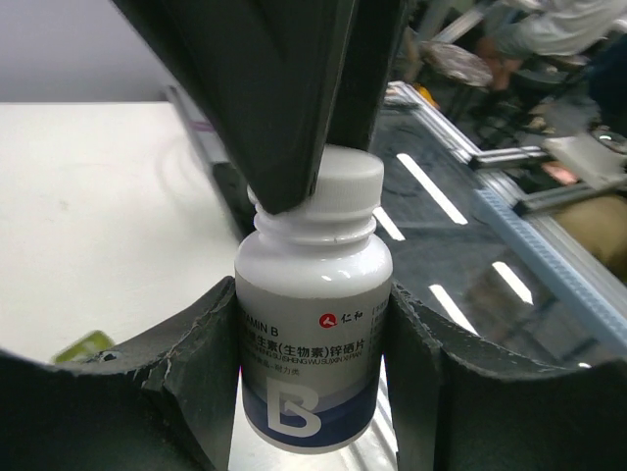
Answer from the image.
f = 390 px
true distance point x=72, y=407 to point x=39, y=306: 36.4cm
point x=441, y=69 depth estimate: 159.8cm
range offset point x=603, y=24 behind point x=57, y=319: 168.0cm
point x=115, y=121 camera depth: 53.5cm
